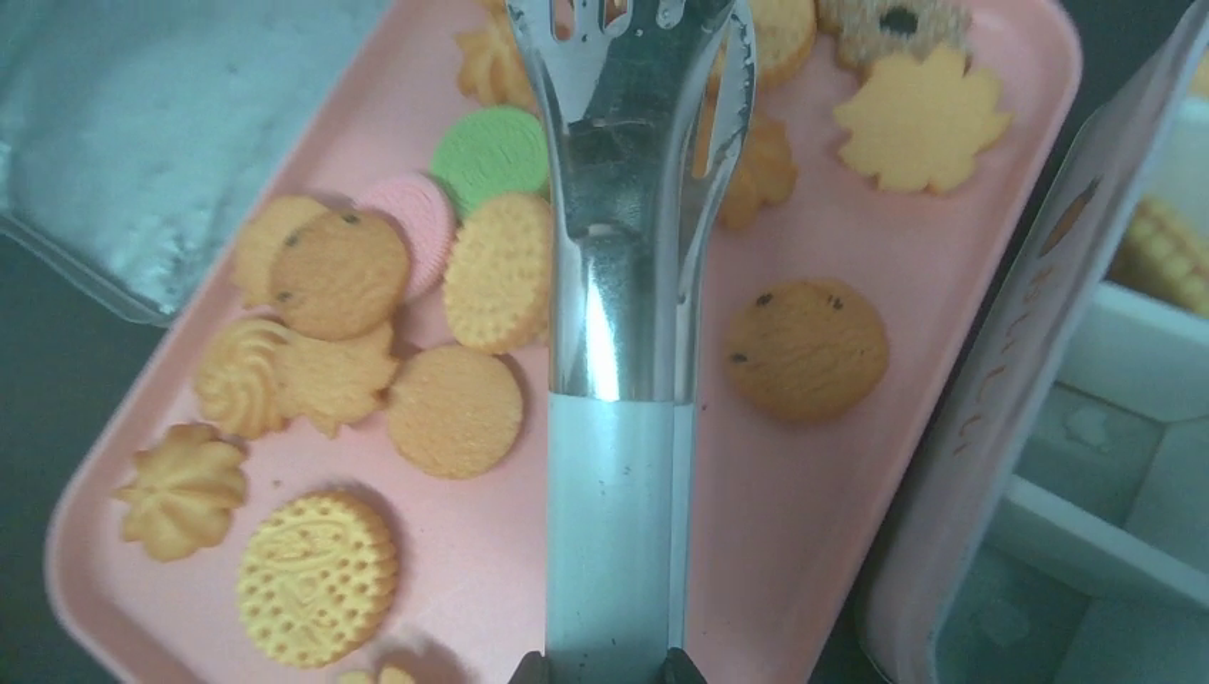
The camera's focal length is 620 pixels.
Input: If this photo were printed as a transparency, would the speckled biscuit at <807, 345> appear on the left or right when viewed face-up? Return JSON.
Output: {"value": "right"}
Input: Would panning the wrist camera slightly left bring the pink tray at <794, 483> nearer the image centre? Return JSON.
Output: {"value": "no"}
